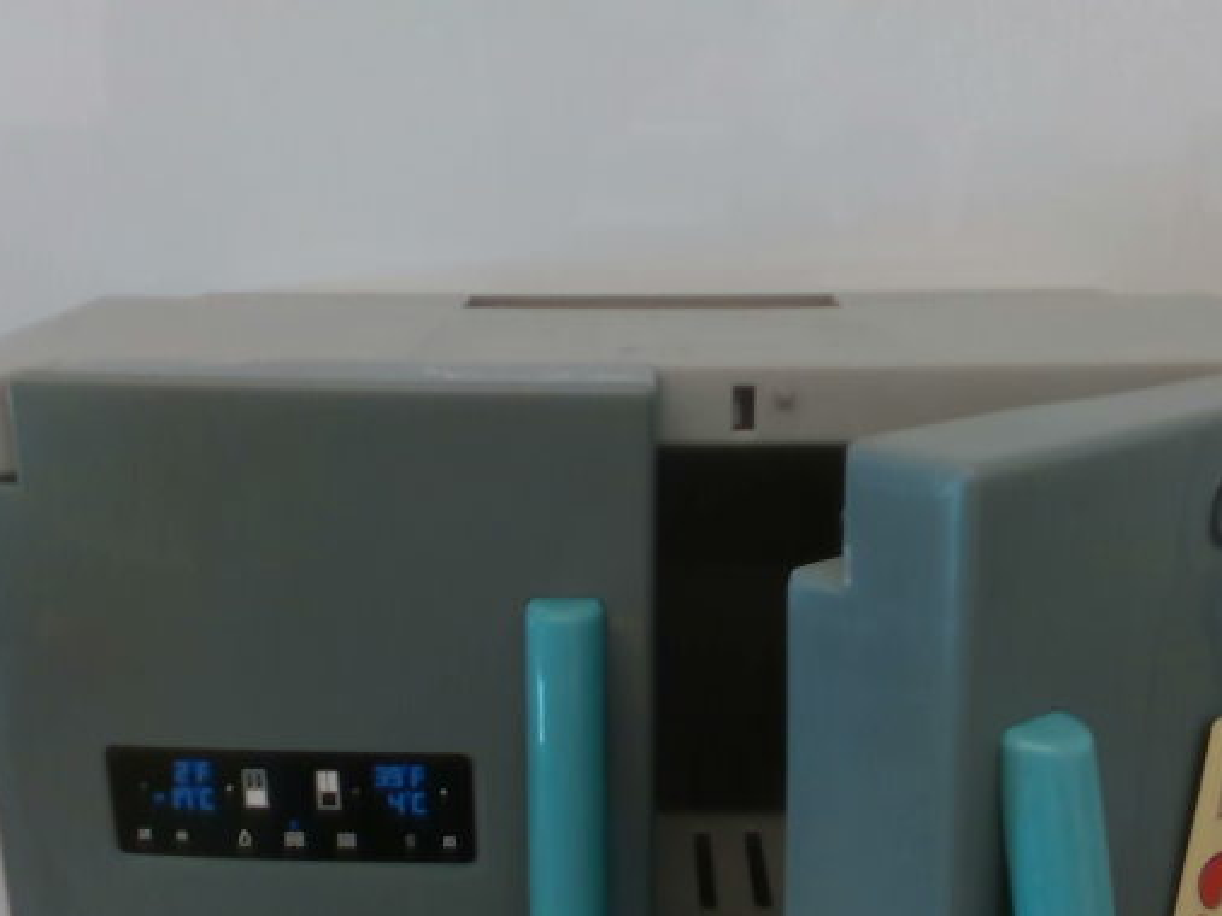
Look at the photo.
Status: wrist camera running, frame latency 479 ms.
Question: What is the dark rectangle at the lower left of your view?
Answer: A control panel display

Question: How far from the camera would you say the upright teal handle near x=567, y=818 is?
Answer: 334 millimetres

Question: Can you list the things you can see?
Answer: I can see a grey toy-like fridge with one door ajar, two teal handles, a black display panel, part of a cream item with a red spot, and a pale wall.

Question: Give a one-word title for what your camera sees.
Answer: Fridge

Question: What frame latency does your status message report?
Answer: The reported frame latency is 479 ms.

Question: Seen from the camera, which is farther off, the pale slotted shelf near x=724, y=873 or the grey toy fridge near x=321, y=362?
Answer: The pale slotted shelf

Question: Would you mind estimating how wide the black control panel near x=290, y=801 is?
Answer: 26 millimetres

